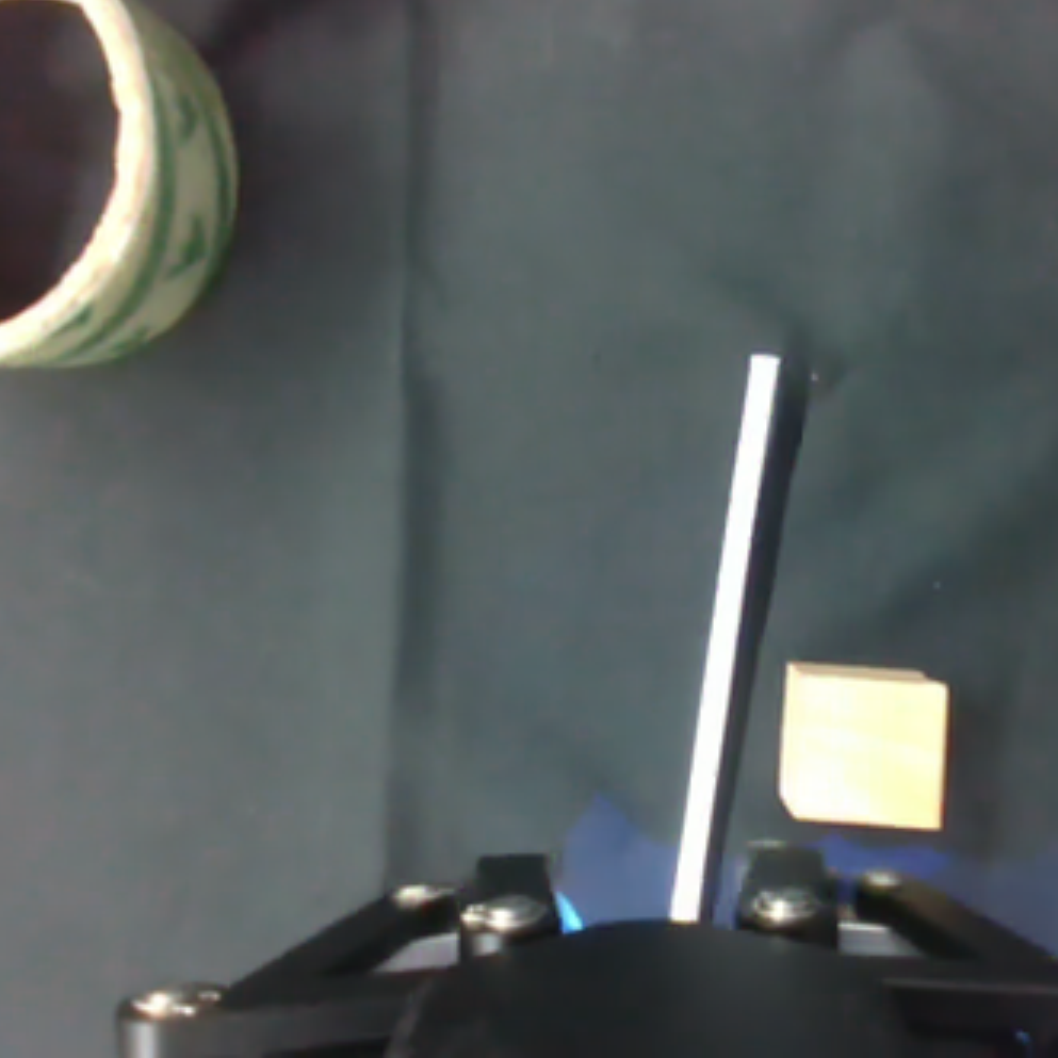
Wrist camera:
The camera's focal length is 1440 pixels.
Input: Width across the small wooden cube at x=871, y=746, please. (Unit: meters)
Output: It's about 0.034 meters across.
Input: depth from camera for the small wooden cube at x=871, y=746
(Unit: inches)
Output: The camera is 11.6 inches from the small wooden cube at x=871, y=746.
